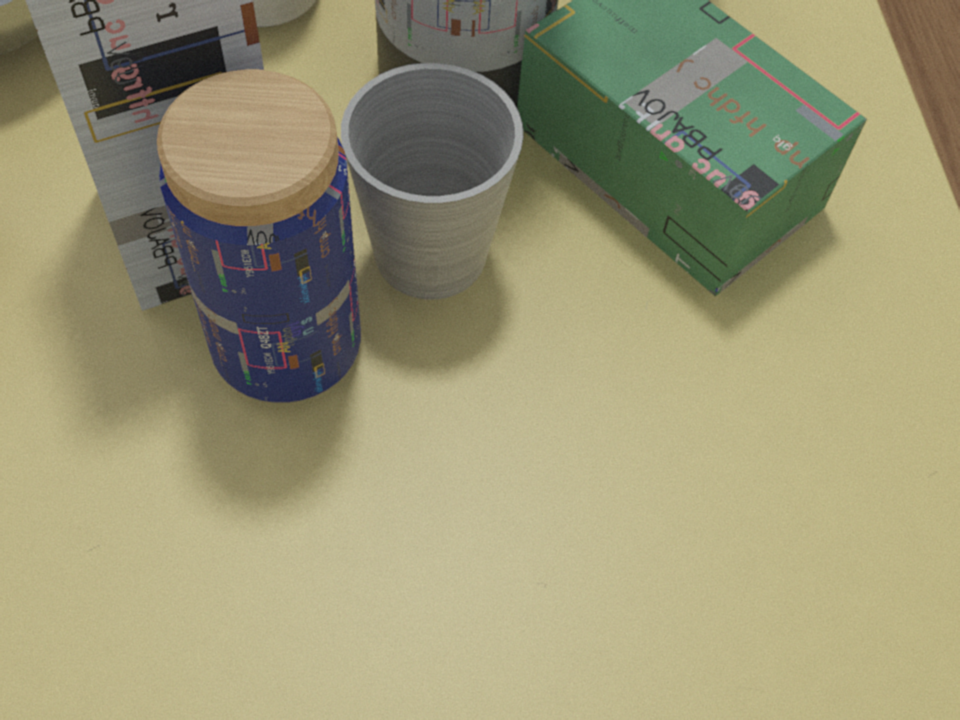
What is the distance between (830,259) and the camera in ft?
1.825

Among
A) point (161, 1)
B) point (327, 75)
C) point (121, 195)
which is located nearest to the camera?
point (161, 1)

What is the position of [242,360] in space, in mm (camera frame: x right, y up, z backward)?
(-94, 0, -473)

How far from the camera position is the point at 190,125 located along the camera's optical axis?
40.1cm

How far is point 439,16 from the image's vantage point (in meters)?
0.525

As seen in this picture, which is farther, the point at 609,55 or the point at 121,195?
the point at 609,55

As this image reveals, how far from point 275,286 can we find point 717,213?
0.194 meters

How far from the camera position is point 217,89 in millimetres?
410

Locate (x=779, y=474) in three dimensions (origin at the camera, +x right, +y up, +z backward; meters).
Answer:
(0.126, -0.048, -0.499)

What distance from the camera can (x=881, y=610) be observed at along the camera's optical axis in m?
0.470

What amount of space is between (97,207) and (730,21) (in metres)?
0.304

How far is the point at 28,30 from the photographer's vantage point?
22.12 inches

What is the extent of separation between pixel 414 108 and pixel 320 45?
0.424ft

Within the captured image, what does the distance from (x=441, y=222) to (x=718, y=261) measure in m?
0.132

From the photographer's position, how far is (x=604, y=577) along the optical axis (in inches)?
18.60

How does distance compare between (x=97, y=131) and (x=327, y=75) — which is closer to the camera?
(x=97, y=131)

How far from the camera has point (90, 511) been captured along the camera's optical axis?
0.477 m
